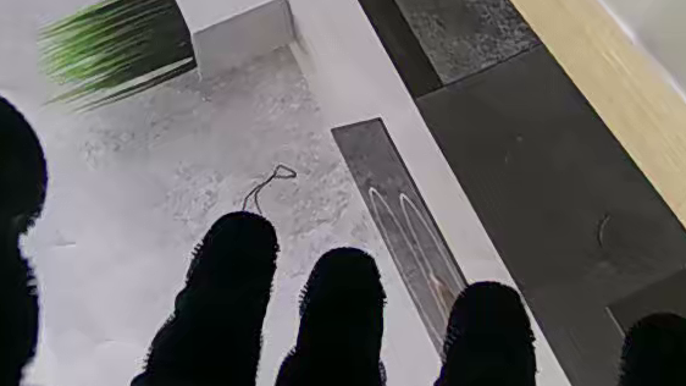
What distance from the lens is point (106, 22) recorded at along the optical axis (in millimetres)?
484

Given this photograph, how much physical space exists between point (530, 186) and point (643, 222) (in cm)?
6.7

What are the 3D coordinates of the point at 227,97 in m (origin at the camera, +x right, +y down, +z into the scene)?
(-0.083, -0.069, 0.468)

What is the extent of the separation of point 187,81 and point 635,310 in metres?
0.319

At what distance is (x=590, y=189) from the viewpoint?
45.1 centimetres

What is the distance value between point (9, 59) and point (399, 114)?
0.299 metres

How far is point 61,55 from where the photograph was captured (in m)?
0.478

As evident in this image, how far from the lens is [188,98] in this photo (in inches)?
18.39

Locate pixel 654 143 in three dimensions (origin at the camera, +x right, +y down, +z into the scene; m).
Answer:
(0.155, -0.027, 0.363)

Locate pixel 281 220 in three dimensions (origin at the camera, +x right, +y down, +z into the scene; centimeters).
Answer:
(-4.2, 1.7, 44.7)

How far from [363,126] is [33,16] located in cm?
27.4

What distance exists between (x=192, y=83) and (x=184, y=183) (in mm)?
75

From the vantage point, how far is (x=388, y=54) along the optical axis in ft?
1.572

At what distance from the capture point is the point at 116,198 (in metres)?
0.449

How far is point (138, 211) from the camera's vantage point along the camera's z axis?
447mm

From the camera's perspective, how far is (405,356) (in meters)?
0.428

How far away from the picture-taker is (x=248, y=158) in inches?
17.97

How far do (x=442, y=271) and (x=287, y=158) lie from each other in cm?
12.3
